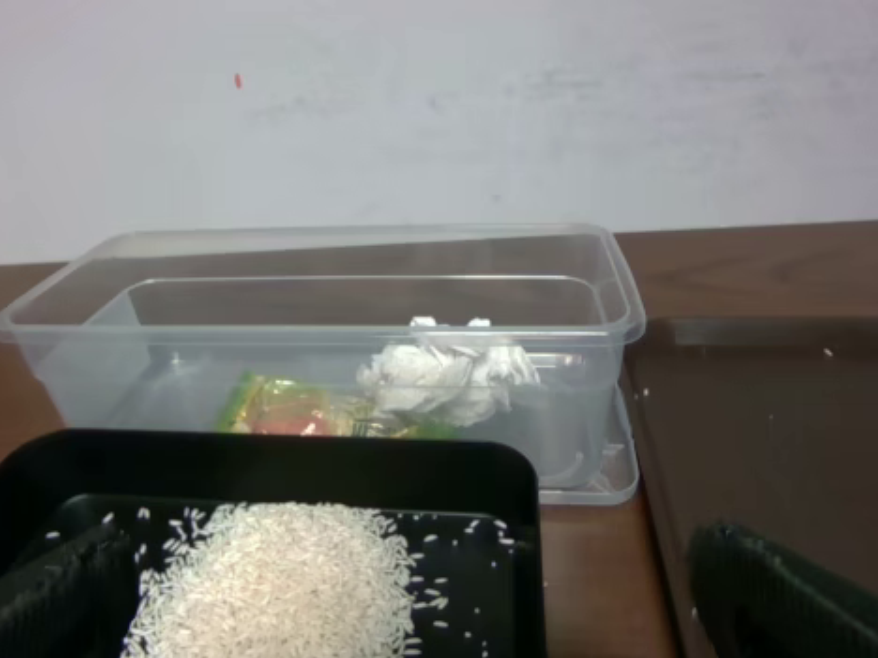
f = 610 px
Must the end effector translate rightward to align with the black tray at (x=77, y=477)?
nope

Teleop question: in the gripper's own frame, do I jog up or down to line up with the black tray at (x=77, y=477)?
It's down in the gripper's frame.

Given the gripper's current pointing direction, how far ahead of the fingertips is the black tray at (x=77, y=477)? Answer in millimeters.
198 mm more.

